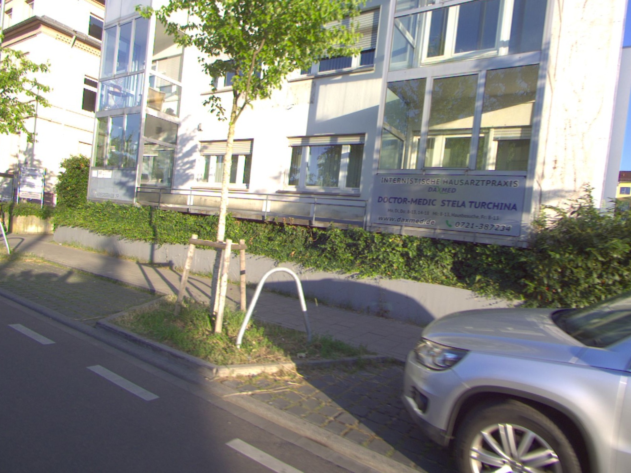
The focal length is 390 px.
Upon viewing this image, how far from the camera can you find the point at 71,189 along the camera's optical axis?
1761 centimetres

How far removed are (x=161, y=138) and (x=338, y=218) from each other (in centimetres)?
914

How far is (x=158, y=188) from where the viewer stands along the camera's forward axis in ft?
47.8

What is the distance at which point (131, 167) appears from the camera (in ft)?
51.1

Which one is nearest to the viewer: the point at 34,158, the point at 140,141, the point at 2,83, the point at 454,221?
the point at 454,221

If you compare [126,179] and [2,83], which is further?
[126,179]

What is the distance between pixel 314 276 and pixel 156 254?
5284 mm

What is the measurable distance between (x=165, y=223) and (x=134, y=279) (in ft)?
10.3

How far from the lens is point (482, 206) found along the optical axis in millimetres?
6534

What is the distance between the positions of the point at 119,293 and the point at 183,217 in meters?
4.37

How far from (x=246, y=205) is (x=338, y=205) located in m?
2.32

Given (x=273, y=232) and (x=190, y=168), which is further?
(x=190, y=168)

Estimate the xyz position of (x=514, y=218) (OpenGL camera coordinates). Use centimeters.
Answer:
(329, 29, -627)

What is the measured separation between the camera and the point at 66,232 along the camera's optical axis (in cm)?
1387

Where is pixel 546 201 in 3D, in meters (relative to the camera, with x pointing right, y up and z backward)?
(4.42, 0.65, -7.22)

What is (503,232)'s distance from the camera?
20.8 feet

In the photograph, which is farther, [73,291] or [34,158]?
[34,158]

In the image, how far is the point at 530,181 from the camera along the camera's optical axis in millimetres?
6192

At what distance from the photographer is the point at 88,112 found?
74.9 ft

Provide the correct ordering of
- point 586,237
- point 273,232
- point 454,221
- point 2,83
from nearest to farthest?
point 586,237
point 454,221
point 273,232
point 2,83

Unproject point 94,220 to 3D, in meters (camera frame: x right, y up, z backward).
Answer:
(-7.14, 0.50, -13.10)

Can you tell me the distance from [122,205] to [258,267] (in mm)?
6840

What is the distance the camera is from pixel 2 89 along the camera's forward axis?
10829 mm
